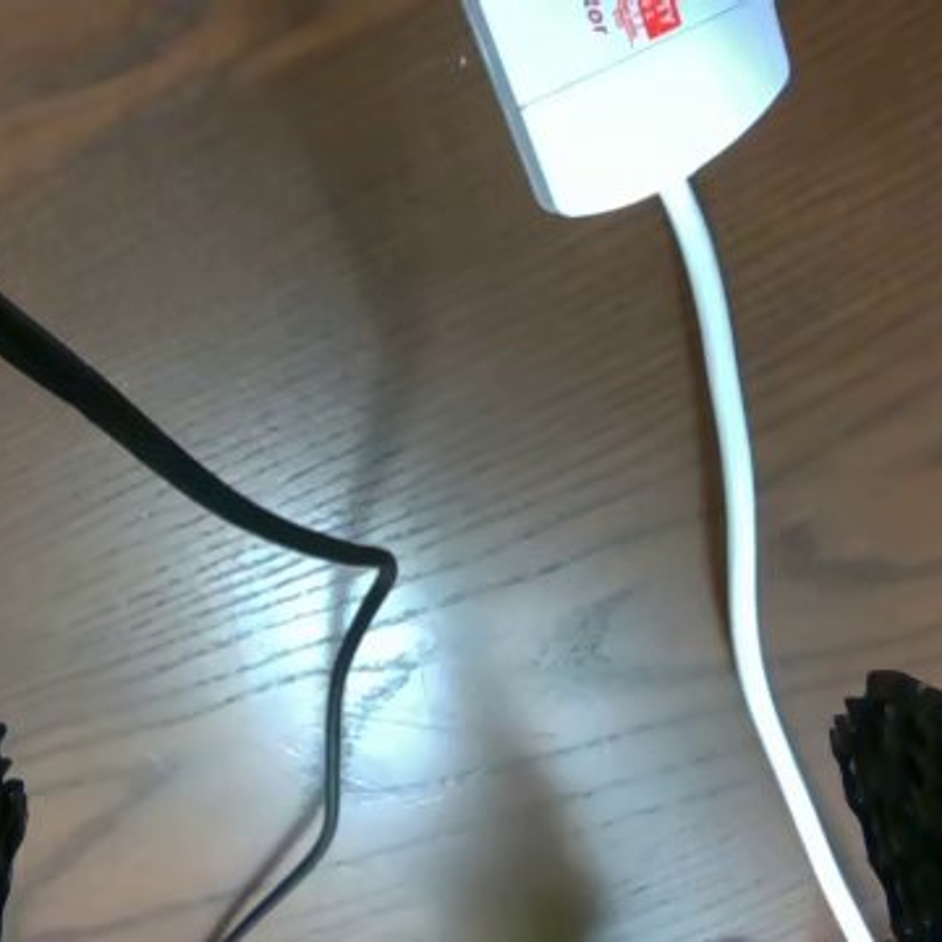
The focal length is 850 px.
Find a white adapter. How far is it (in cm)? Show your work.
Pixel: (639, 79)
Edges: (503, 108), (765, 108)
Apparent size = 765 − 503 = 262 px
Physical size ≈ 6.0 cm
Distance = focal length × physical size ÷ apparent size = 850 × 6.0 ÷ 262 = 19.5 cm
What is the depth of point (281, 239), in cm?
22.7
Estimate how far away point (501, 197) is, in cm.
22.5
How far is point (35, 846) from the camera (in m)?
0.293
